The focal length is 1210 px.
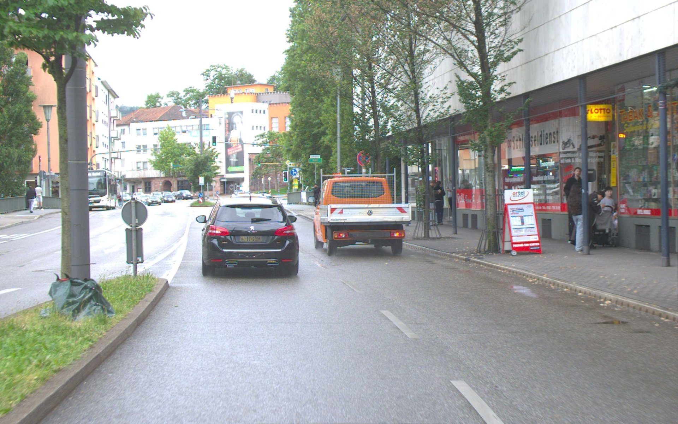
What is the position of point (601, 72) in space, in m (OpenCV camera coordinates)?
(5.39, -2.73, 24.58)

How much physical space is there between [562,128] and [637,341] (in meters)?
20.8

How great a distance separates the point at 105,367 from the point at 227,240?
1050 centimetres

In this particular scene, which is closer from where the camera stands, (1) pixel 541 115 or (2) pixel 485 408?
(2) pixel 485 408

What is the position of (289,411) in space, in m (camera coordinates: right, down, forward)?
(-0.33, 1.43, 8.56)

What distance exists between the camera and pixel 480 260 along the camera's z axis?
1030 inches

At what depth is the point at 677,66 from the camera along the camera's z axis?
2399 cm

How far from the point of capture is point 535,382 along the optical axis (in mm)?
10083

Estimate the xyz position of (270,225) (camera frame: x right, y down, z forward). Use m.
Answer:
(-1.15, 0.31, 21.08)

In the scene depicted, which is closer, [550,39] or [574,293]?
[574,293]

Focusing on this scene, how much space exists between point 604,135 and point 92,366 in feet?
77.2

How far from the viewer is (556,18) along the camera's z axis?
2745cm

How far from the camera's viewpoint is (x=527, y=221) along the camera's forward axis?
26.6 m

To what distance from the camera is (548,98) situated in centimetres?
2831

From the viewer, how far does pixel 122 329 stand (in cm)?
1267

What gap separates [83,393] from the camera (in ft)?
30.2

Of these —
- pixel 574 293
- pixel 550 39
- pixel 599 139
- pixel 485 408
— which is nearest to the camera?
pixel 485 408

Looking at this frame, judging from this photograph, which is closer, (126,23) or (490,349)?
(490,349)

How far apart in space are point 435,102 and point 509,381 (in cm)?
2712

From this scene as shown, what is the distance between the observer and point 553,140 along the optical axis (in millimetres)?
33847

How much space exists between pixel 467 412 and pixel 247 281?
12.7 meters

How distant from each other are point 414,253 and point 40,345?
62.0ft

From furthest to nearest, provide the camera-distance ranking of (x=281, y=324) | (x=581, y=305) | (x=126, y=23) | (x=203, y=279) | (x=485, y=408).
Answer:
(x=203, y=279), (x=581, y=305), (x=281, y=324), (x=126, y=23), (x=485, y=408)
